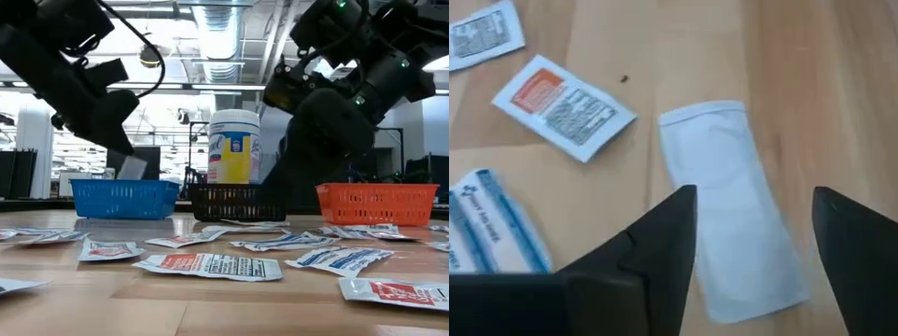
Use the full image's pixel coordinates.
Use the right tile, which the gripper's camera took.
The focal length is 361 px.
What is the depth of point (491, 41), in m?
0.175
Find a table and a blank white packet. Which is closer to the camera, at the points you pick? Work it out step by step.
Table: pixel (853, 60), depth ~ 16.7 cm
Blank white packet: pixel (727, 204), depth ~ 13.8 cm
Comparison: 13.8 < 16.7
Closer to the camera: blank white packet
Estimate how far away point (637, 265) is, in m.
0.061
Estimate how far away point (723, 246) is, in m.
0.131
